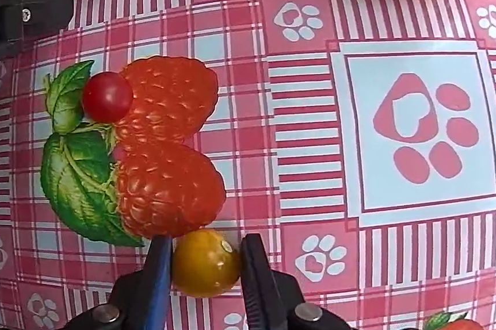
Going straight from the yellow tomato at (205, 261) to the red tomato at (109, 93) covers 2.8in.
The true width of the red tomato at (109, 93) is 0.8in.
